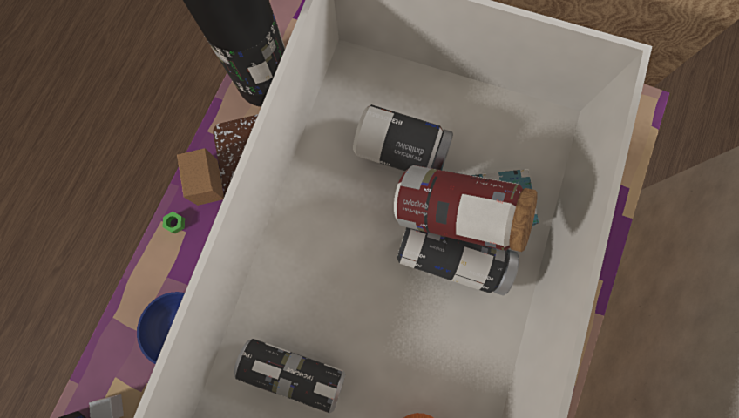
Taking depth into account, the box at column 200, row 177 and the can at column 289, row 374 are 285 mm apart.
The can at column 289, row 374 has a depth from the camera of 571 mm.
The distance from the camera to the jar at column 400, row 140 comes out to 613 mm.
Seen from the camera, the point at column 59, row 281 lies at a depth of 1416 mm.
